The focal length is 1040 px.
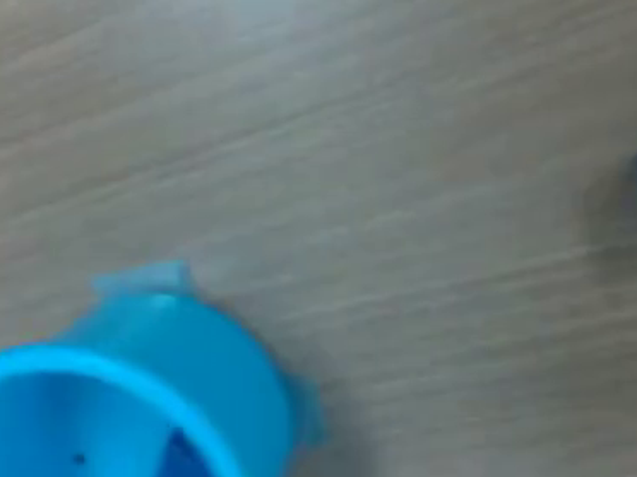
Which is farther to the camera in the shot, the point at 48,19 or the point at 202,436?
the point at 48,19

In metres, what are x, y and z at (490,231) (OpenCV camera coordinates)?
(0.048, -0.002, 0.297)

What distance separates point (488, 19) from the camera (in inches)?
11.10

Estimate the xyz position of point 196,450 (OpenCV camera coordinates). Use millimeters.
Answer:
(-36, 63, 304)

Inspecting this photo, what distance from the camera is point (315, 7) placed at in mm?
290

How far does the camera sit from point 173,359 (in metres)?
0.27

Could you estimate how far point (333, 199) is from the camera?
11.94 inches

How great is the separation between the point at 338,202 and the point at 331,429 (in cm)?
7.3

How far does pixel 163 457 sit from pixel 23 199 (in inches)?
3.61

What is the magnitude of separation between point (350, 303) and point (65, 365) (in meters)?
0.09

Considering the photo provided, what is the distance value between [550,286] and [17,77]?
0.549 feet

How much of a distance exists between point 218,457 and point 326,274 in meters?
0.08

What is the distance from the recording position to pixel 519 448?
1.027 ft

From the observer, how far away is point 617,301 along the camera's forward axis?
29.6 centimetres

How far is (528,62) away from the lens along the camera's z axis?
0.928 ft

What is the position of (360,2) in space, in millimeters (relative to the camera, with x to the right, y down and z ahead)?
(11, -63, 287)

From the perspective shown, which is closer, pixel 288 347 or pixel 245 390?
pixel 245 390

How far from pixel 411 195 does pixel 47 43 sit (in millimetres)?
116

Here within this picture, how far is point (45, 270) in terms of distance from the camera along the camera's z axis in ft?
1.08

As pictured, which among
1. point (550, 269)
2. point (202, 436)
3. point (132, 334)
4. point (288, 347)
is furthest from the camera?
point (288, 347)

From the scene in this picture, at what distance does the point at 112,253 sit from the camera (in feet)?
1.06

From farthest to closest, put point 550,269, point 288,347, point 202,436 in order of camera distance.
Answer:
point 288,347 > point 550,269 > point 202,436

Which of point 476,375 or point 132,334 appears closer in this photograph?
point 132,334
